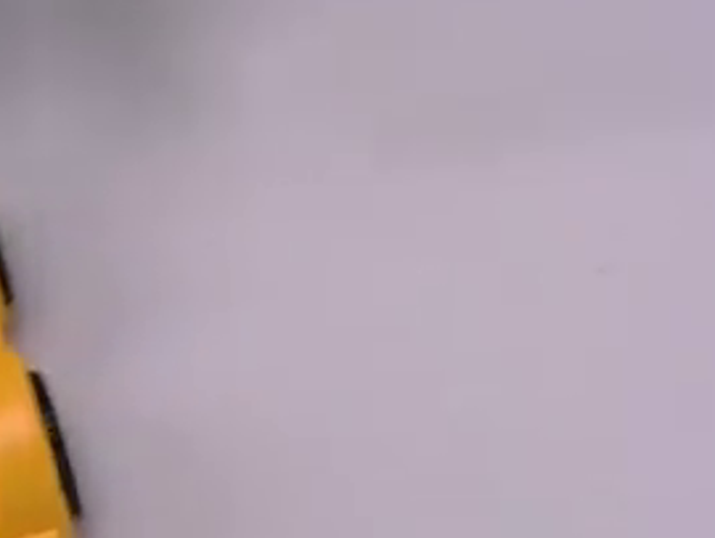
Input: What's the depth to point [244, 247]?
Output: 223 millimetres.
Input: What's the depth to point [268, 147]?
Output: 243 millimetres.
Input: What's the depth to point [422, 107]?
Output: 257 millimetres.
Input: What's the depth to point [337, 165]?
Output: 242 millimetres.
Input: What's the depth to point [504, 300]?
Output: 223 millimetres.
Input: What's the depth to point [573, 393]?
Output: 211 millimetres.
